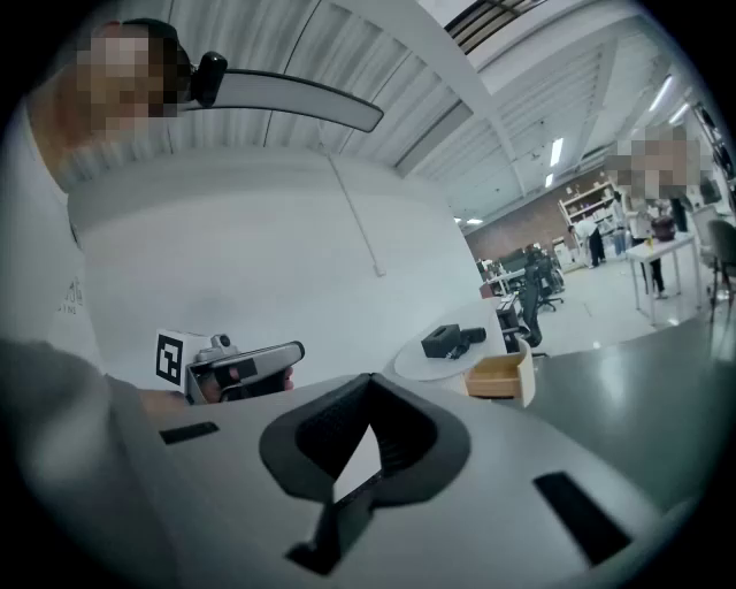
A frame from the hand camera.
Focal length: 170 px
table in frame:
yes
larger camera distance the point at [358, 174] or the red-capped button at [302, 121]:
no red-capped button in view
the point at [512, 242] distance from viewpoint:
483.0 cm
greater camera distance (the point at [362, 239], the point at [220, 211]):
the point at [362, 239]
